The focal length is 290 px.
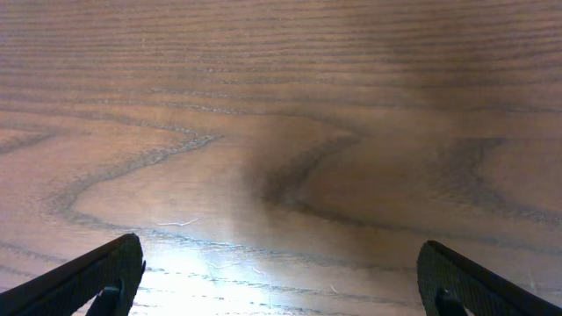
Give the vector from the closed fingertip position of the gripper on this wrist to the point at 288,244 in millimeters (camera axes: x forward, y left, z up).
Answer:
(65, -6, -14)

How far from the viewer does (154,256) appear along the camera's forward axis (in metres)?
0.17

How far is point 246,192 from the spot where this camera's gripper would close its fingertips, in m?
0.08

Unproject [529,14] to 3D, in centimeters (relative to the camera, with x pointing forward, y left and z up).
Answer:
(16.6, -14.7, 8.4)

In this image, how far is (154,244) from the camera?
0.550ft

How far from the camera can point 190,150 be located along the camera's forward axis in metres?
0.17

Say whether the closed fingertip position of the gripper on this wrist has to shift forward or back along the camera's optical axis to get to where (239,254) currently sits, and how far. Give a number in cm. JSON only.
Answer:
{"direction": "forward", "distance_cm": 6.7}

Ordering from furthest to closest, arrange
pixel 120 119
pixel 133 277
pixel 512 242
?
pixel 120 119 > pixel 512 242 > pixel 133 277

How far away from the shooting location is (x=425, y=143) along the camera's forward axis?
0.16 meters

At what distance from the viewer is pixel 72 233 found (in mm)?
174

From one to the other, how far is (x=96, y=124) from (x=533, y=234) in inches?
10.32

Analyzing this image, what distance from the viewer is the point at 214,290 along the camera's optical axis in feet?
0.53

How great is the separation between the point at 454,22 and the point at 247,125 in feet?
0.46

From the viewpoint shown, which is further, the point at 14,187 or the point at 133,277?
the point at 14,187

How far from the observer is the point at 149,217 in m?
0.17

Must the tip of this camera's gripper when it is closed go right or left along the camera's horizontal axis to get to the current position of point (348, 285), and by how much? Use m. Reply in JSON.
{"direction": "right", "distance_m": 0.038}

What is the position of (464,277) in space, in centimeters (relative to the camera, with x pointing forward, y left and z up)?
(7.1, -4.6, -3.0)

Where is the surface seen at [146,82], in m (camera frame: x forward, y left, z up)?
(0.185, 0.086, 0.049)

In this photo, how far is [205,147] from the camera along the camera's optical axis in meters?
0.17

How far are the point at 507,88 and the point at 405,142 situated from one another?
0.07 metres

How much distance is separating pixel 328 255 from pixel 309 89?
9.7cm

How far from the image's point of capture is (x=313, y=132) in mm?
168

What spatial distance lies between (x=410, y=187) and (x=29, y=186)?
23.5 cm

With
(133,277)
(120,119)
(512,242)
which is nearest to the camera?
(133,277)

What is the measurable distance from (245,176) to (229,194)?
0.01 m

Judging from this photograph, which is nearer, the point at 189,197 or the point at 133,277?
the point at 133,277
